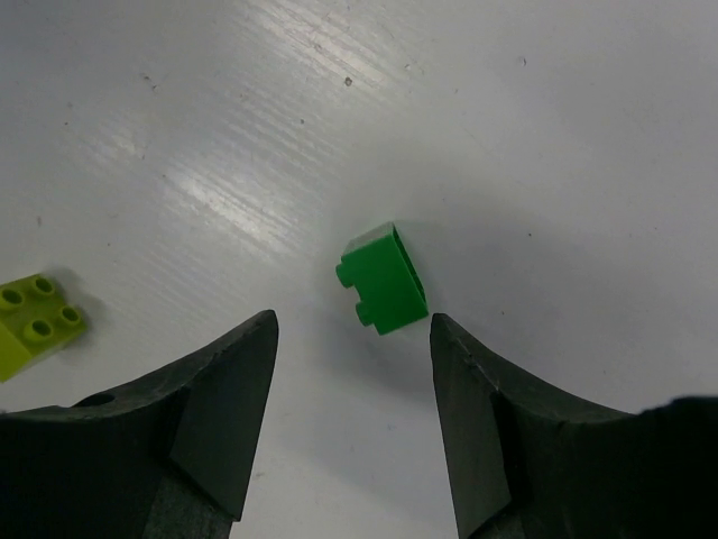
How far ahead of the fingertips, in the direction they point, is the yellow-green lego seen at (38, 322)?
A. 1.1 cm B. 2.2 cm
A.
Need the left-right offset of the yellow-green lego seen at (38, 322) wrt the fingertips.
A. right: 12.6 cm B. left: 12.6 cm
B.
